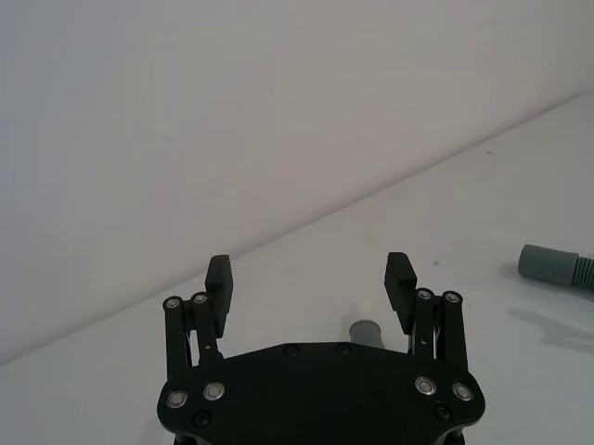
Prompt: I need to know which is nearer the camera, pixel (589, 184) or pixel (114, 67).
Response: pixel (114, 67)

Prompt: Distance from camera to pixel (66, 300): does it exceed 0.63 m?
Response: no

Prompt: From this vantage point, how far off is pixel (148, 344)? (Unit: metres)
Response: around 0.292 m

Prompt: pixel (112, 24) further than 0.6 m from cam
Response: no

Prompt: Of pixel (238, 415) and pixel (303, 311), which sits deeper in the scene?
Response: pixel (303, 311)

